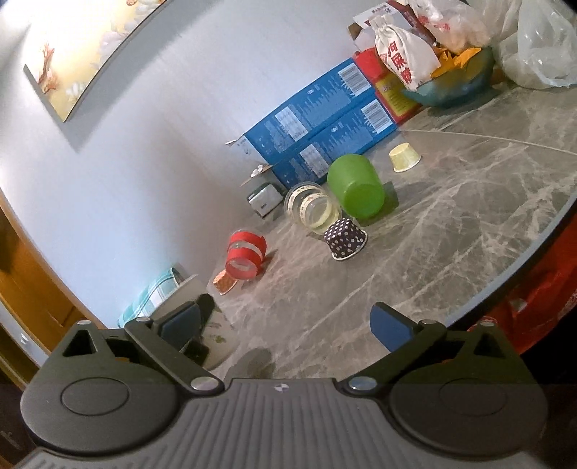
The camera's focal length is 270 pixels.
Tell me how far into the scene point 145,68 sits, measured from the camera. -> around 28.5 inches
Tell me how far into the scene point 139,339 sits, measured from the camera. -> around 2.9 inches
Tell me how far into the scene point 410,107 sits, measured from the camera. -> around 22.7 inches
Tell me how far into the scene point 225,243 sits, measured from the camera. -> around 37.9 inches
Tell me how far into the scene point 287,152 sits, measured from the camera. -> around 23.8 inches
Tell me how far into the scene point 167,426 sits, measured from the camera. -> around 1.5 inches
